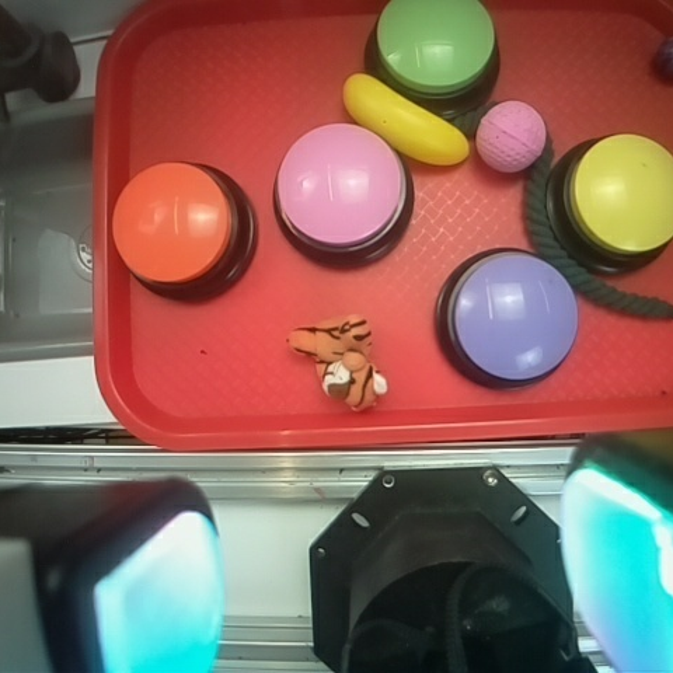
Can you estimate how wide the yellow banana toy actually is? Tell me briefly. About 2.9 centimetres, judging by the image.
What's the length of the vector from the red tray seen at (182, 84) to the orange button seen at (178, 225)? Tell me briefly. 11.7 centimetres or so.
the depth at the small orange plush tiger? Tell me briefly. 26.5 centimetres from the camera.
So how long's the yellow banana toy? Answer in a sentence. It's 8.5 centimetres long.
